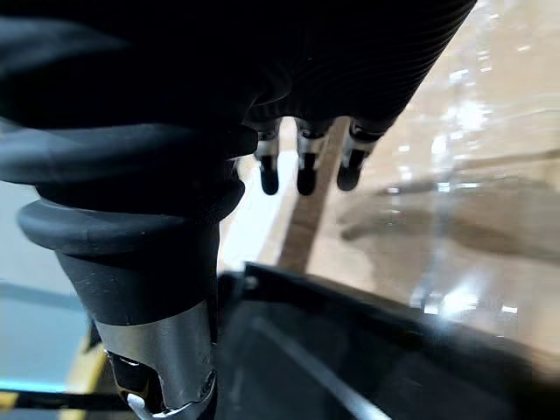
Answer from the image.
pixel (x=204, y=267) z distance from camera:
6.7 cm.
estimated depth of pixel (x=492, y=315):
10.9 cm.
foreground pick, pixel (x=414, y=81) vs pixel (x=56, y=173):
Pixel (x=56, y=173).
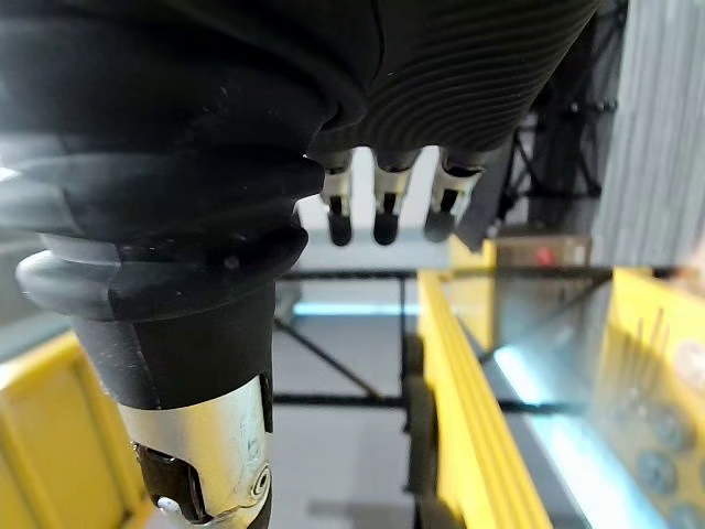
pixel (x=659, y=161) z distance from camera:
95.2 cm.
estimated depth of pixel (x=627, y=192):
108.3 cm.
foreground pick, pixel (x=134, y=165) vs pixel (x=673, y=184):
Pixel (x=134, y=165).
